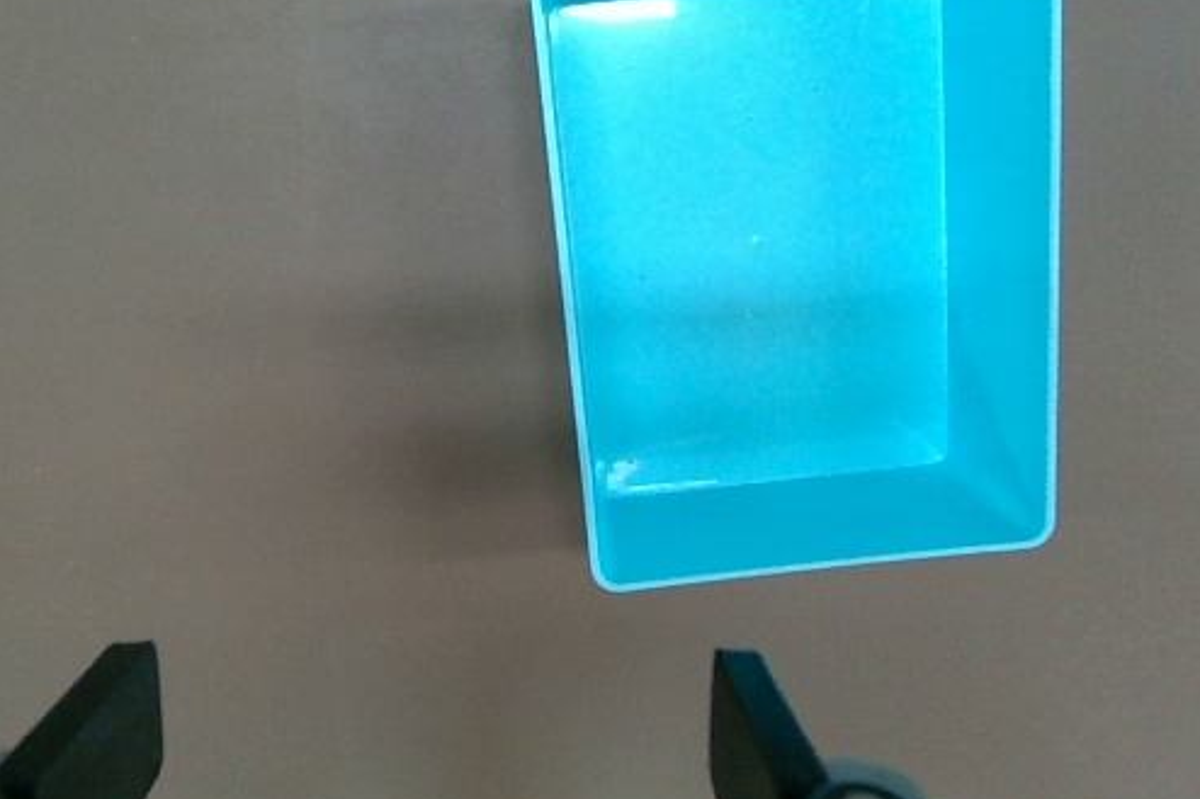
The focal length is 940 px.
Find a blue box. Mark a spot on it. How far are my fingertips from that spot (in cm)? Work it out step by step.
Where the fingertips would meet: at (444, 673), depth: about 16.4 cm
Blue box: at (805, 110), depth: about 53.3 cm
Forward = object depth - fingertip depth = 53.3 - 16.4 = 36.9 cm
Right of the fingertips: about 18.1 cm
Down from the fingertips: about -18.5 cm
Straight-line distance = sqrt(forward^2 + right^2 + down^2) = sqrt(36.9^2 + 18.1^2 + (-18.5)^2) = 45.1 cm
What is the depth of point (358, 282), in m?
0.557
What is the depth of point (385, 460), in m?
0.580
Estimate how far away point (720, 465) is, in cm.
57.8
